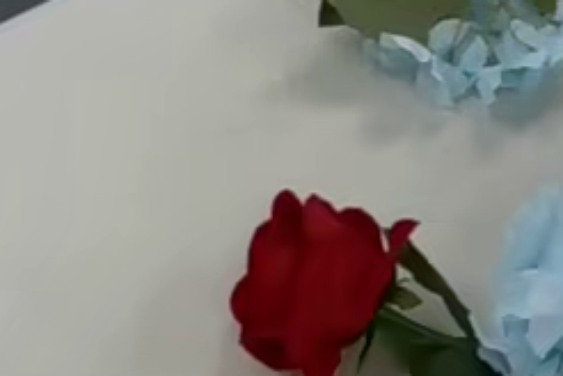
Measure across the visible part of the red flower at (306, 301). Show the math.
Physical size ~ 7.8 cm
Endpoints: (281, 369), (342, 209)
Size in the image = sqrt((342 - 281)**2 + (369 - 209)**2) = 171 px
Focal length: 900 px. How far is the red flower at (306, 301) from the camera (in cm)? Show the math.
Depth = focal length * physical size / size in the image = 900 * 7.8 / 171 = 41.1 cm
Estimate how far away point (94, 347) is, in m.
0.415
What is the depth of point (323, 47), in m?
0.585
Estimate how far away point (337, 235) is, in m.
0.389
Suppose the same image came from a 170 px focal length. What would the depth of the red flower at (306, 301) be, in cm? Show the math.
Depth = focal length * physical size / size in the image = 170 * 7.8 / 171 = 7.8 cm
